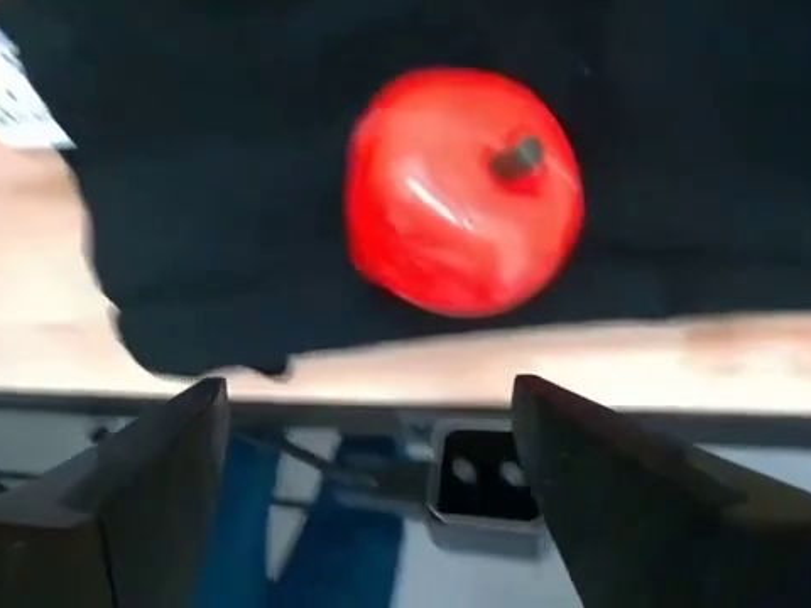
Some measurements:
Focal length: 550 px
I need the width of the red round toy fruit.
a) 2.1 inches
b) 4.3 inches
c) 3.0 inches
d) 6.2 inches
a) 2.1 inches
For this image, determine the depth of the black cloth.
a) 6.3 inches
b) 11.7 inches
a) 6.3 inches
Please determine how far apart the red round toy fruit at [462, 195] and the black cloth at [206, 93] are.
a) 6.4 inches
b) 3.4 inches
c) 23.0 inches
d) 12.1 inches
b) 3.4 inches
